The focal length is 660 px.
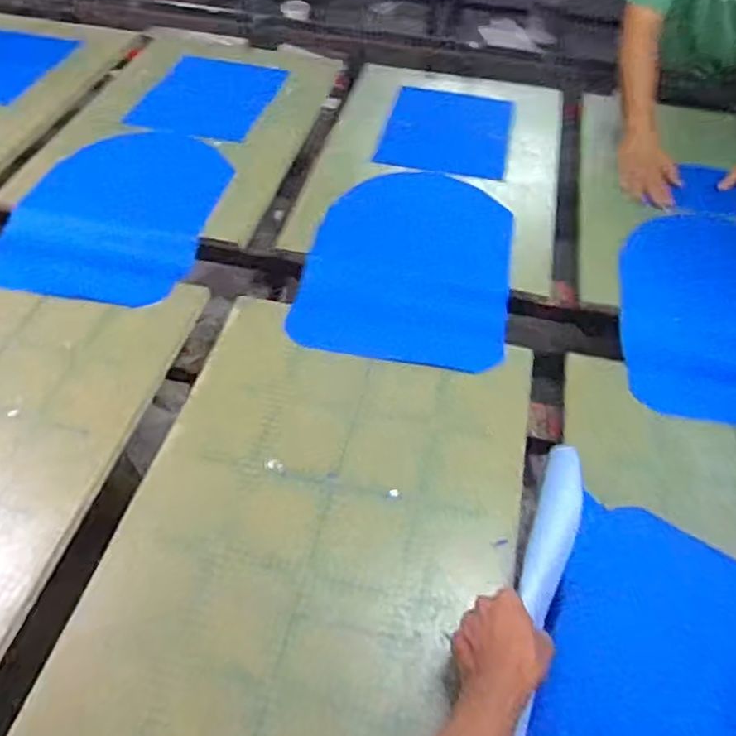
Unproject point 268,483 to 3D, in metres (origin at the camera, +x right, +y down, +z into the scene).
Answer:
(-0.117, 0.134, 0.829)

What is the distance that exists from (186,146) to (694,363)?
3.268ft

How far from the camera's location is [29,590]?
2.543ft

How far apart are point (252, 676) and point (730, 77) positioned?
150.2 cm

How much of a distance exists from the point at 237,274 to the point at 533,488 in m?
0.879

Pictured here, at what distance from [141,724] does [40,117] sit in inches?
43.61

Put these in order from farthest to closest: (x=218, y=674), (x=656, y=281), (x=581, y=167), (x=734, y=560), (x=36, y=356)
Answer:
(x=581, y=167), (x=656, y=281), (x=36, y=356), (x=734, y=560), (x=218, y=674)

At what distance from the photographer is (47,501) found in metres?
0.821

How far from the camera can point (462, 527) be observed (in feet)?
2.629

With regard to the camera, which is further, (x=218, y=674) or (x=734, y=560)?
(x=734, y=560)

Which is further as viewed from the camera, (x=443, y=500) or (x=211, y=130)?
(x=211, y=130)

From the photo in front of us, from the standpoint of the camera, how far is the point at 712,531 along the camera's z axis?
2.689 feet

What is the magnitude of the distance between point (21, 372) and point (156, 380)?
0.174 meters

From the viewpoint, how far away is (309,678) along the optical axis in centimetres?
70.5

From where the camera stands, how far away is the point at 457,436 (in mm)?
881

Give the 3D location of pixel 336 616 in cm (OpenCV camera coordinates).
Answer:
(-3.0, 25.5, 73.8)

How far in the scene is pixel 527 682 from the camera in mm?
605

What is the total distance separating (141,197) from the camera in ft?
3.807

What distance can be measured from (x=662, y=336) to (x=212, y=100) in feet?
3.268

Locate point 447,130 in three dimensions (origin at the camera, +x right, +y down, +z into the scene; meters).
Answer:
(0.153, -0.454, 1.203)

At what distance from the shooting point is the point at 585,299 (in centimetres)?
102.3

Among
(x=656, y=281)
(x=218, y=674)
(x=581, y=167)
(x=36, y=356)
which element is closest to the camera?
(x=218, y=674)
